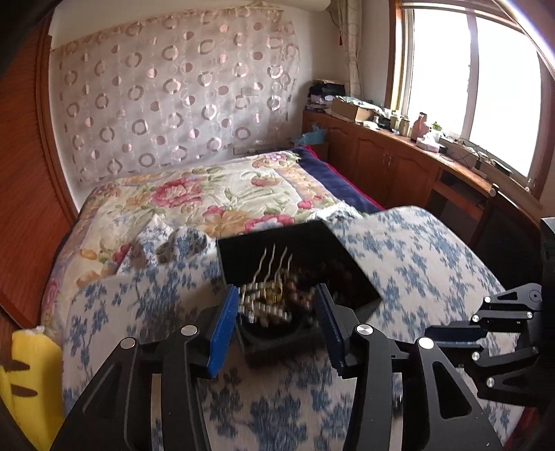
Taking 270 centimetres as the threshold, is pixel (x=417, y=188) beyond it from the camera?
no
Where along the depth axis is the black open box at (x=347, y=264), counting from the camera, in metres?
roughly 0.212 metres
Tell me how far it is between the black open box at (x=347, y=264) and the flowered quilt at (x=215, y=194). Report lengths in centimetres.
roughly 86.2 centimetres
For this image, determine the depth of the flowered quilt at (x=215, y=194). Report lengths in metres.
roughly 0.962 metres
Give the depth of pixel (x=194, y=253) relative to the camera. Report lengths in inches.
roughly 22.4 inches
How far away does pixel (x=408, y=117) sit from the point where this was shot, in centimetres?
roughly 135.9 centimetres
